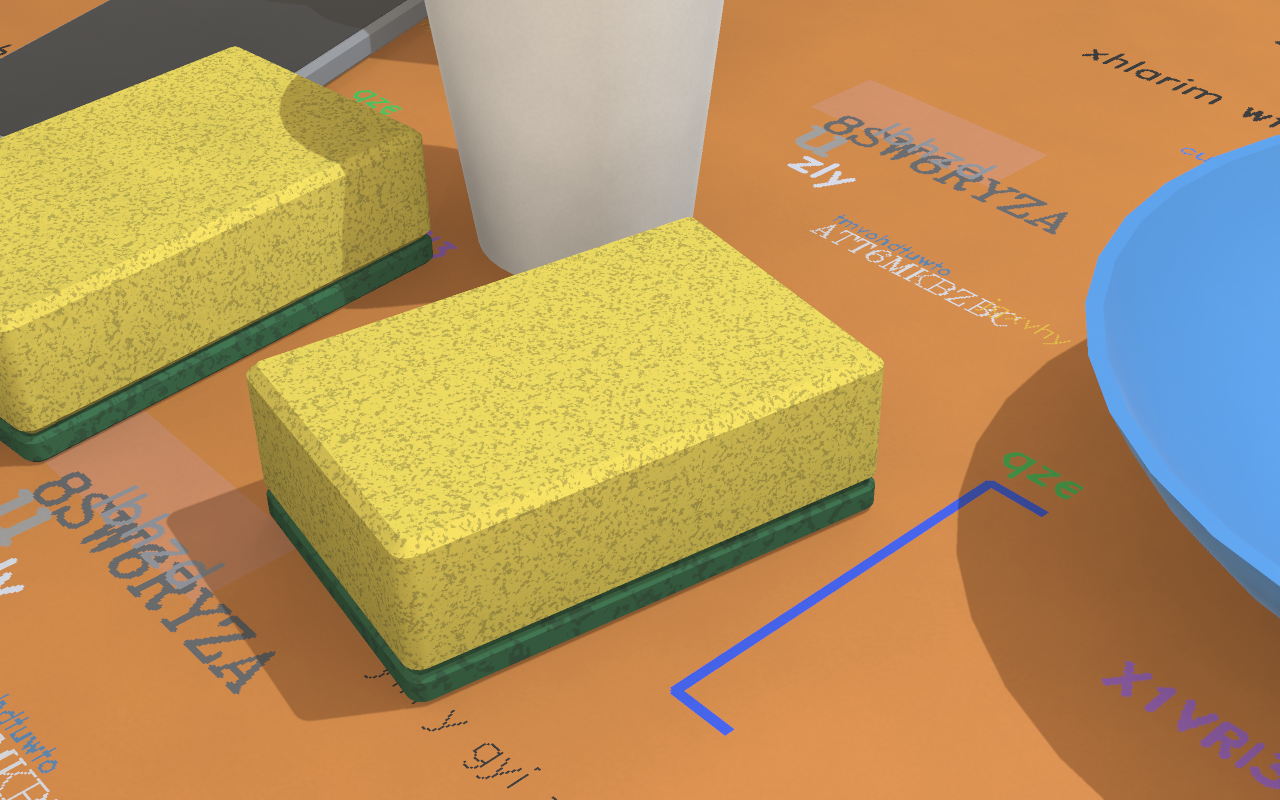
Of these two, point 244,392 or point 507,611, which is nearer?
point 507,611

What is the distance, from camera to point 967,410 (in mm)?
356

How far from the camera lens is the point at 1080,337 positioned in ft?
1.233

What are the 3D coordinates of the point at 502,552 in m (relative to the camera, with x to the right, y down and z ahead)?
(-0.021, 0.024, 0.285)

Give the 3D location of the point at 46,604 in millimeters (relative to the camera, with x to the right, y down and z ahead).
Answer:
(-101, 35, 315)

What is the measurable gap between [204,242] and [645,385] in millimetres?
101

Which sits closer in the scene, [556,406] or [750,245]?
[556,406]

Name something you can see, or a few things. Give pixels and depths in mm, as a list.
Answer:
- sponge (562, 448): 293 mm

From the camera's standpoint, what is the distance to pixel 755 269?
1.104 ft

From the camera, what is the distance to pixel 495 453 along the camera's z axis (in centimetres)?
29.3

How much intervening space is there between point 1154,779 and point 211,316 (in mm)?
197

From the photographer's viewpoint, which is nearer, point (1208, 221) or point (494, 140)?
point (1208, 221)

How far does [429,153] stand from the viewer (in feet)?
1.461

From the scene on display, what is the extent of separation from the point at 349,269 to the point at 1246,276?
180 mm

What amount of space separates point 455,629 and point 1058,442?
0.126 metres

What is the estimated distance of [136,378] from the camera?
0.355m

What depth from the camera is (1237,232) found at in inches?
13.85

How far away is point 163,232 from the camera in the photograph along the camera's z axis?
35.3cm
